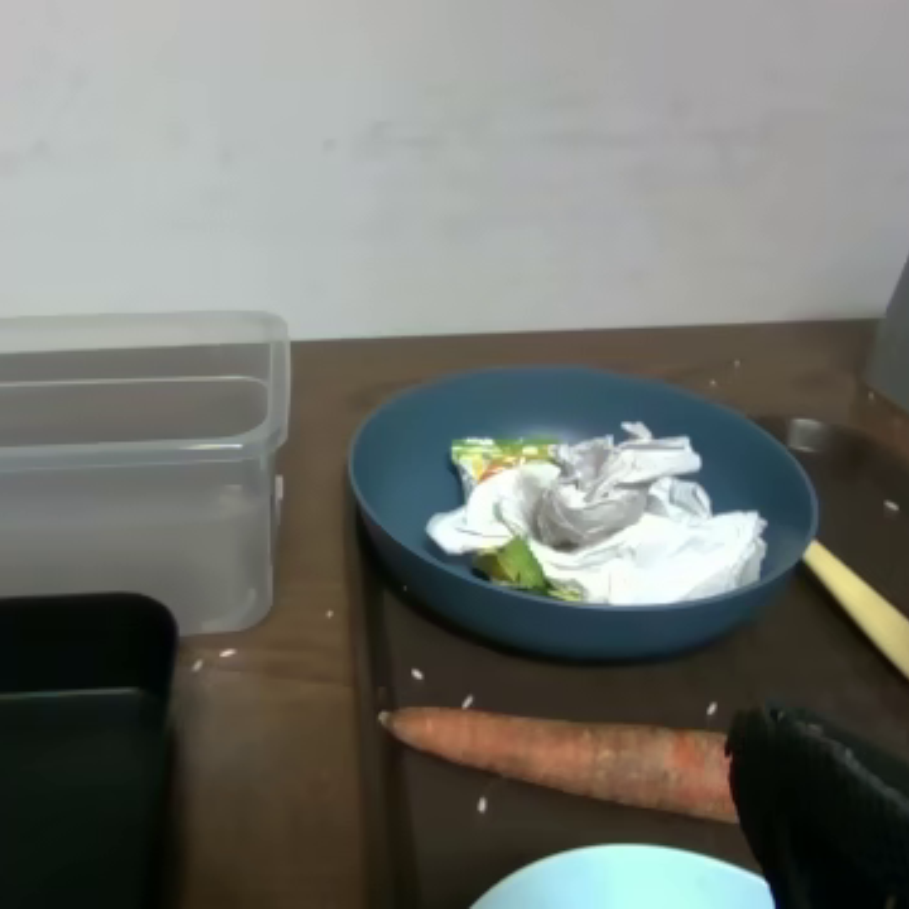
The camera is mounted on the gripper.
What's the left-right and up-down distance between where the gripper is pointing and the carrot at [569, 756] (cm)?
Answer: Shift 7.3 cm to the right and 13.3 cm down.
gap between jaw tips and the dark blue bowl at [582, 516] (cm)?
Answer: approx 26.2 cm
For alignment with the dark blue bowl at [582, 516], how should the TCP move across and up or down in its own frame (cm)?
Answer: In the gripper frame, pointing the fingers straight at the dark blue bowl at [582, 516] calls for a shift of 9.7 cm to the right and 9.9 cm down.
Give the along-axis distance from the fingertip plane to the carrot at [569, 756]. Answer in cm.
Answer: The carrot at [569, 756] is 12.6 cm ahead.
